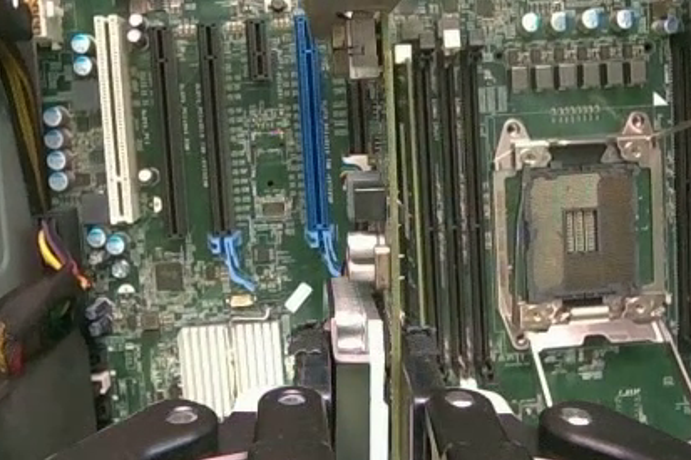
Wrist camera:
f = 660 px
### Is the processor socket's width bigger than 5 cm?
Yes

### Give the depth of the processor socket relative to the camera. Report lengths in cm.
28.9

